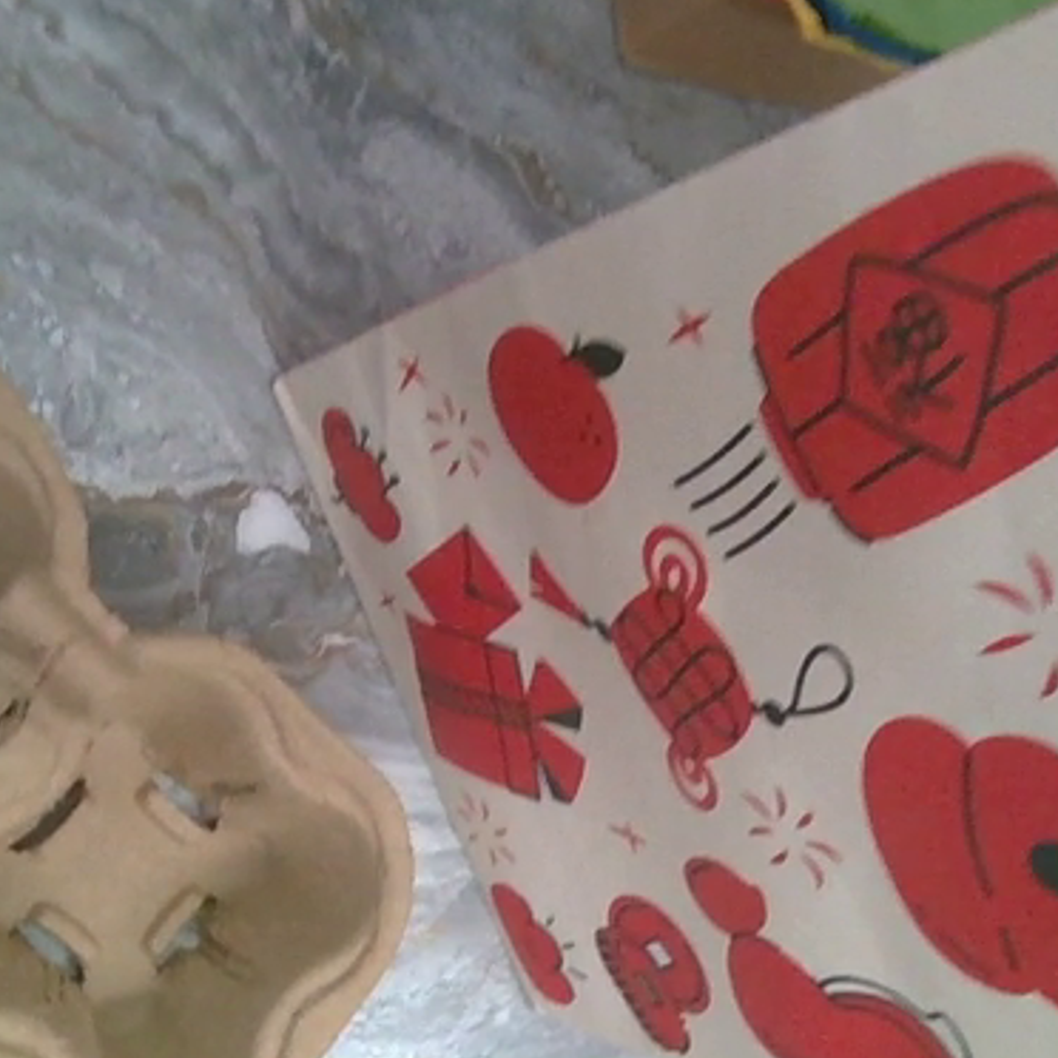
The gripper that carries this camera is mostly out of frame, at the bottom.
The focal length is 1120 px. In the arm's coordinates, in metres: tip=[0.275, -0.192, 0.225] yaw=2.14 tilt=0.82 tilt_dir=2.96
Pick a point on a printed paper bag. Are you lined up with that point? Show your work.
Printed paper bag: at (868, 544)
Going straight down, the gripper lands at: (3, 835)
Error right in the picture ≈ 0.095 m
Error up in the picture ≈ 0.054 m
Picture right, in the arm's axes = (cos(yaw), sin(yaw)) = (cos(2.14), sin(2.14)) = (-0.539, 0.842)
Picture up, in the arm's axes = (-sin(yaw), cos(yaw)) = (-0.842, -0.539)
Move = error right × picture right + error up × picture up = 0.095 × (-0.539, 0.842) + 0.054 × (-0.842, -0.539) = (-0.097, 0.051) m
Target = tip + move = (0.275, -0.192) + (-0.097, 0.051) = (0.178, -0.141) m
Length of the move = √((-0.097)² + 0.051²) = 0.110 m
Lined up (within 0.02 m)? 0.110 ≥ 0.02, so no
